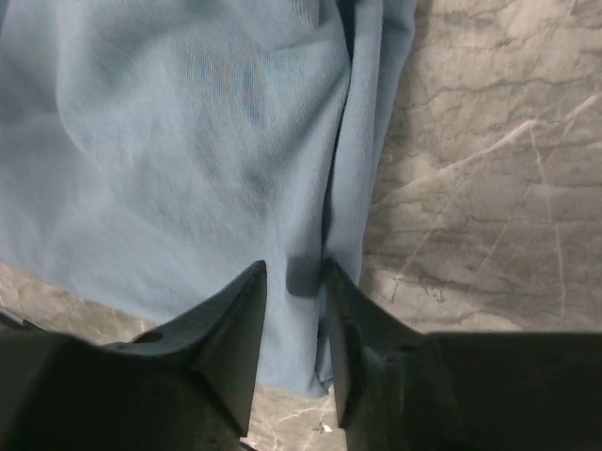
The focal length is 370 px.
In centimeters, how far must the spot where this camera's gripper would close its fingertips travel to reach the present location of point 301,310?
1.7

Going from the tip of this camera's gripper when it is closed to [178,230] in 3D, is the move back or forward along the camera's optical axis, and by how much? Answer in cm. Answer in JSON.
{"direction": "forward", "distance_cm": 1.9}

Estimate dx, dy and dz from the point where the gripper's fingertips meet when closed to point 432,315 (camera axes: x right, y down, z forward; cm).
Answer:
(5.7, 2.0, 0.4)

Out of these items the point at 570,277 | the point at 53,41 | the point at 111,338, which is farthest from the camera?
the point at 111,338

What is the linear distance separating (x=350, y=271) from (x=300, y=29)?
0.280 ft

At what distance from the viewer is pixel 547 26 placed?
3.77 inches

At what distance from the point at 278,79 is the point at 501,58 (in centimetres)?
6.4

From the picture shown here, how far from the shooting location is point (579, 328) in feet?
0.412

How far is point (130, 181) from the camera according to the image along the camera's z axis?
0.513 feet

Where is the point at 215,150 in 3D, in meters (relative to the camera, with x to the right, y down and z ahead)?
(-0.033, -0.026, 0.133)

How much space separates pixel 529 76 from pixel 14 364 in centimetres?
12.4

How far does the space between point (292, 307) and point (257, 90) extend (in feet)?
0.280

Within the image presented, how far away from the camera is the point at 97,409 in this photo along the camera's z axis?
37 millimetres

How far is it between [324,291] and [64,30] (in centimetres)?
13.8

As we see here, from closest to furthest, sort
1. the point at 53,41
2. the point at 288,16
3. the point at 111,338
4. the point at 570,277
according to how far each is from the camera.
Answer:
1. the point at 288,16
2. the point at 570,277
3. the point at 53,41
4. the point at 111,338

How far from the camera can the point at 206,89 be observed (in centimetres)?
12.1

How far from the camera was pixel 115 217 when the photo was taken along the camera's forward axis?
0.178 metres

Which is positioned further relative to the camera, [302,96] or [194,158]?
[194,158]

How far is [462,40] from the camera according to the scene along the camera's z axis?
0.106 metres

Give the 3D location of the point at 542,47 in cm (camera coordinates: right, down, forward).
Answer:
(6.3, -4.7, 9.8)

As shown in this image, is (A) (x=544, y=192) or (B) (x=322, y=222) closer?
(A) (x=544, y=192)

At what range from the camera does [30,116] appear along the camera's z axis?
198 mm

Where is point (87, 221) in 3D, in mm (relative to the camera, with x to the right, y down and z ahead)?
(-117, -1, 194)

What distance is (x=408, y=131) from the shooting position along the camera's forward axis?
126 mm

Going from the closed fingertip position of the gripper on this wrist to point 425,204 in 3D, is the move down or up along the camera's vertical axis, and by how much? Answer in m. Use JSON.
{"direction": "up", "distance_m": 0.025}

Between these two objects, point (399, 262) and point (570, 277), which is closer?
point (570, 277)

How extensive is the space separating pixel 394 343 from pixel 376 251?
3.31 inches
